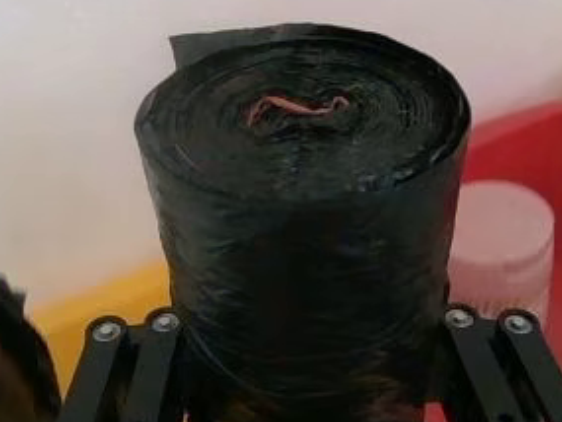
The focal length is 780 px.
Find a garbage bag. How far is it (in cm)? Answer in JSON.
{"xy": [302, 192], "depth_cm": 11.2}
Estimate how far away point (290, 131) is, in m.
0.12
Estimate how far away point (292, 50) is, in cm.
14.1
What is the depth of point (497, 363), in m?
0.15
